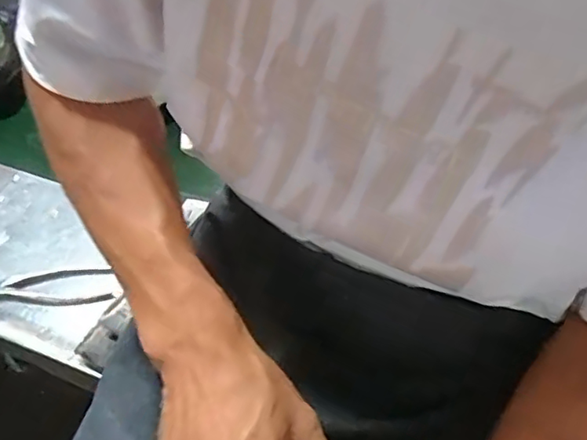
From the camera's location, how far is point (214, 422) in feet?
1.074

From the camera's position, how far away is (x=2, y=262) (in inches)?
27.98

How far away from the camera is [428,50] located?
263mm

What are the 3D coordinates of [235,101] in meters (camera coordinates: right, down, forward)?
(-0.035, -0.071, 0.349)

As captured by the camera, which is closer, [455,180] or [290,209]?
[455,180]

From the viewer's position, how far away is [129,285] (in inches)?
14.61

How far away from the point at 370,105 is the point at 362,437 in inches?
10.39

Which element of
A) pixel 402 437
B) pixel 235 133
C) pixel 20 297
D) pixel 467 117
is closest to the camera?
pixel 467 117

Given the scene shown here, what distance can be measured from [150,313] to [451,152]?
202 millimetres

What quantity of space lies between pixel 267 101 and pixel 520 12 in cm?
14.1

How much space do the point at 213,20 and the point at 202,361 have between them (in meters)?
0.193

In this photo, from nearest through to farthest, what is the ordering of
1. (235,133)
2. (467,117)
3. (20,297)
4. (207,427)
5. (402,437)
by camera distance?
(467,117), (207,427), (235,133), (402,437), (20,297)

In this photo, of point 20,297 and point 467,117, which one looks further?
point 20,297

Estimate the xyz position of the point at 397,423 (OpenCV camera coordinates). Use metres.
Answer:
(0.078, 0.153, 0.440)

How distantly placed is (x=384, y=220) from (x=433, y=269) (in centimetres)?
4.0

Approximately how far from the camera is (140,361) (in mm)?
493

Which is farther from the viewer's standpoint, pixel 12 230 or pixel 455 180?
pixel 12 230

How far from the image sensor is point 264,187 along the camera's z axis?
0.372 metres

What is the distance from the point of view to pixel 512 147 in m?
0.285

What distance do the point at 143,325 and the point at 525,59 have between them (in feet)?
0.850

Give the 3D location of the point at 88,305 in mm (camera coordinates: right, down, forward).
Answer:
(-238, 99, 666)

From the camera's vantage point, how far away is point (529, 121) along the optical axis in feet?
0.893

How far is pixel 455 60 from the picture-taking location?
0.867 feet
